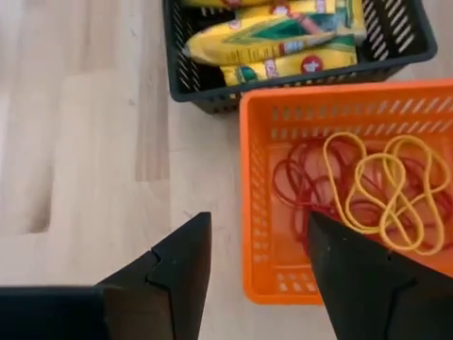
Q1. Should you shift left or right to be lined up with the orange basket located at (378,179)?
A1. right

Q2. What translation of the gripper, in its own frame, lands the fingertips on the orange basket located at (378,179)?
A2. 9.0 cm right; 2.2 cm down; 9.5 cm forward

